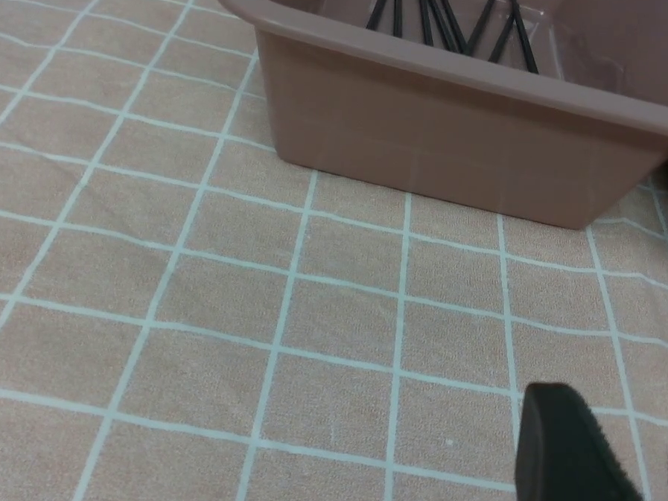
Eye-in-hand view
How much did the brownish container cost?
The photo can't tell us what the container cost.
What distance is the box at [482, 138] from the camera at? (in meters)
0.325m.
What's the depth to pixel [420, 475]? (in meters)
0.273m.
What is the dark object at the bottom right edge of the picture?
It looks like a black, ridged gripper finger.
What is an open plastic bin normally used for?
Holding or storing things
